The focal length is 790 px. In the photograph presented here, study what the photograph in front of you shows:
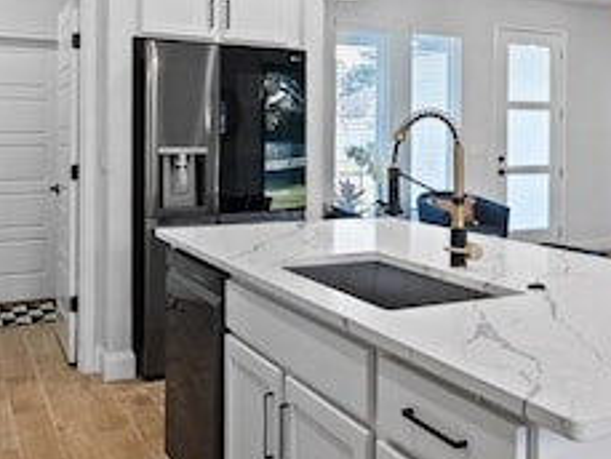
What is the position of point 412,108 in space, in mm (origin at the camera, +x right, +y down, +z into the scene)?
(1005, -1141, 7133)

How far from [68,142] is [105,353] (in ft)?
3.87

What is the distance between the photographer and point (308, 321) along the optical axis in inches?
73.4

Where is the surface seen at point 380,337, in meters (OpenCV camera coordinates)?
(0.14, 0.19, 1.48)

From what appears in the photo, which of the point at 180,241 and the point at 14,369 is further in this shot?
the point at 14,369

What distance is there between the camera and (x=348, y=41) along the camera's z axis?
6867 mm

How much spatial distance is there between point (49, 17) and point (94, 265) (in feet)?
8.02

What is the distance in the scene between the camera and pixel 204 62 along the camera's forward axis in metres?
4.12

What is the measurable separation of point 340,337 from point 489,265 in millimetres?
645

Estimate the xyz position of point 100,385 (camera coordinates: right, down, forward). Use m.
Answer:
(-1.01, 0.76, 4.19)

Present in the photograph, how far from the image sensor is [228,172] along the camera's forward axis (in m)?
4.25

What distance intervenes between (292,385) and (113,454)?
165 cm

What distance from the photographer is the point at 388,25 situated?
22.7 feet

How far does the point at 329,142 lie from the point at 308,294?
429 cm

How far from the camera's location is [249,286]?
220cm

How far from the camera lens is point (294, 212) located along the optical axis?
4.43 metres

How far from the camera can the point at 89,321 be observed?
4.33 meters

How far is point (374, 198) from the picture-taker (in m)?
6.79

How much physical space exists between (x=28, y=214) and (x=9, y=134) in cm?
60

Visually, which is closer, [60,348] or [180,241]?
[180,241]
